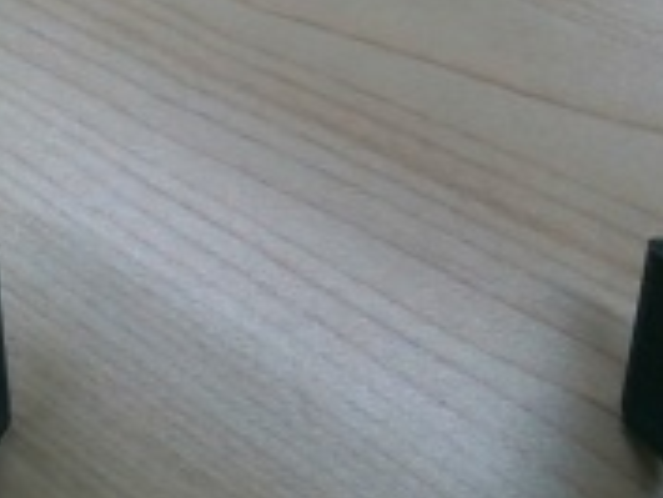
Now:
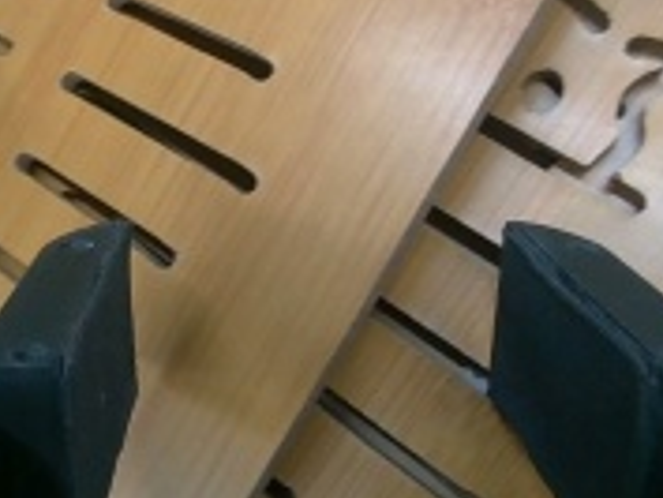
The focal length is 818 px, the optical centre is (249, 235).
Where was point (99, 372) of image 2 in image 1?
on the gripper
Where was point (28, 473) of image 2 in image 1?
on the gripper
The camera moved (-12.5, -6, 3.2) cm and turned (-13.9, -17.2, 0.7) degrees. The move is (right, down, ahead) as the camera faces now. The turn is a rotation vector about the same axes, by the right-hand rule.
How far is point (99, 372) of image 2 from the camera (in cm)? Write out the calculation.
In image 1: it moves with the camera, so can't triangulate
Depth: about 7.8 cm
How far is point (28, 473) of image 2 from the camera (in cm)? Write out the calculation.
In image 1: it moves with the camera, so can't triangulate
Depth: about 6.8 cm
